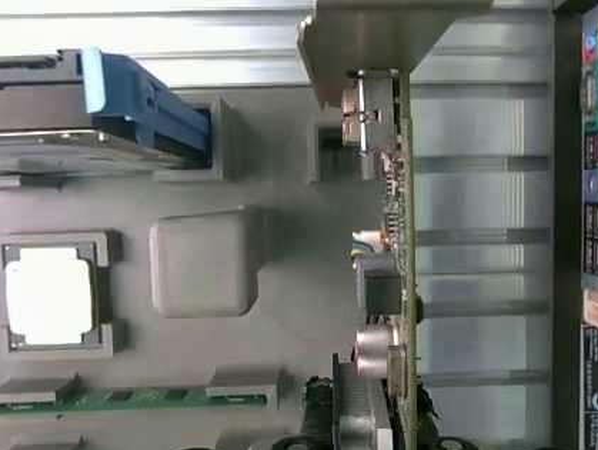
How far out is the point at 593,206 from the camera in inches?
10.70

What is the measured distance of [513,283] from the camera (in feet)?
0.992

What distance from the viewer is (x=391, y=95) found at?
112 millimetres

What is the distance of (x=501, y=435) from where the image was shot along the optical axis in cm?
30.5

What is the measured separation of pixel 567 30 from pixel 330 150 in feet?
0.447

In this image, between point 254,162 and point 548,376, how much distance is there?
20.0 cm

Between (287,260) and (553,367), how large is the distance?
6.05 inches

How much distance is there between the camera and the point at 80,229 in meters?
0.305

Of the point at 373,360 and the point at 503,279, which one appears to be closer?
the point at 373,360

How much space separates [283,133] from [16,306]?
6.36 inches

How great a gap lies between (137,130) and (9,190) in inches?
6.67

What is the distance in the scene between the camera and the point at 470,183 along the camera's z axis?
30.1 cm

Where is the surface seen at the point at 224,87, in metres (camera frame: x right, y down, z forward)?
(-0.039, -0.073, 0.306)

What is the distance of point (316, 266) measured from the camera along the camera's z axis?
0.303m

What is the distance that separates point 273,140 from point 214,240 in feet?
0.486

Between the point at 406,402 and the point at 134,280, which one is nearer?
the point at 406,402

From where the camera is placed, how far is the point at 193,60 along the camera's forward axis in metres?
0.305

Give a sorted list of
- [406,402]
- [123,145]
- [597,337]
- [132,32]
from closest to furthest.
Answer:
[406,402], [123,145], [597,337], [132,32]

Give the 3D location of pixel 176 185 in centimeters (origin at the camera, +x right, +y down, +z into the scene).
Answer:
(-6.4, -2.1, 30.3)

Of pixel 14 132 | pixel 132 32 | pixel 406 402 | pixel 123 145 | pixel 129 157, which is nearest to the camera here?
pixel 406 402

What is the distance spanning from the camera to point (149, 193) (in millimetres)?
304

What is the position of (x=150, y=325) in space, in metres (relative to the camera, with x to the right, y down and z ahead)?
(-0.079, 0.054, 0.306)
